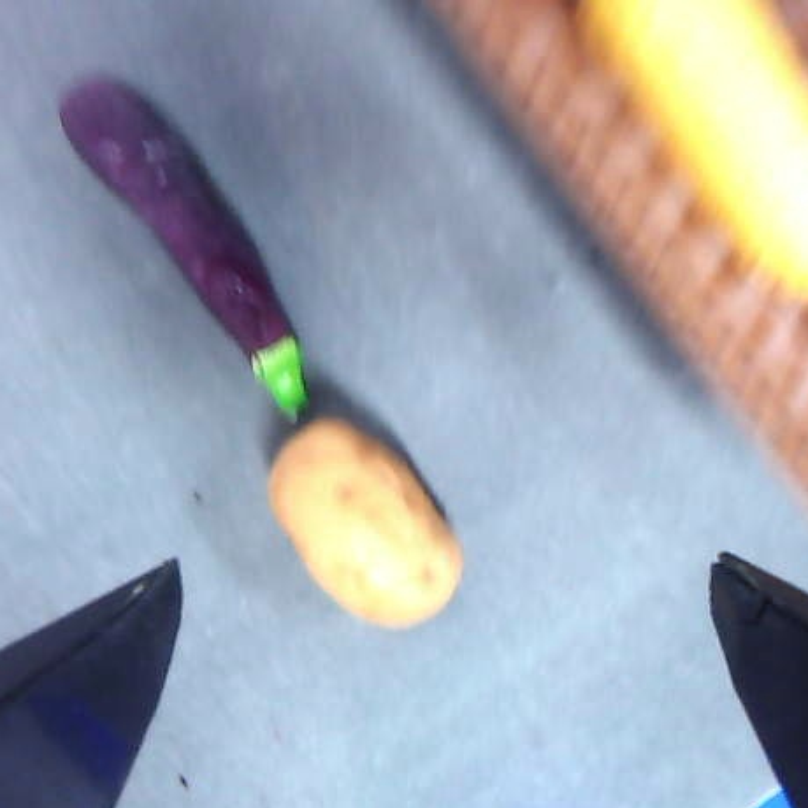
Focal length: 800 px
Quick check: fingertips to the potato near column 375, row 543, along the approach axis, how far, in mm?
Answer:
162 mm.
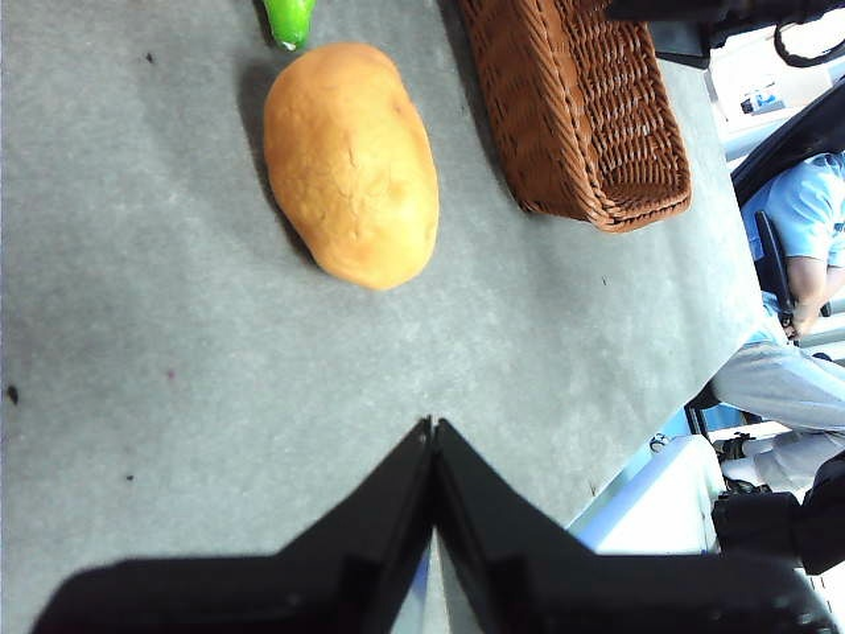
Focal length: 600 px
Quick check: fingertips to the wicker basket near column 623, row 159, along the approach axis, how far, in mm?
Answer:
369 mm.
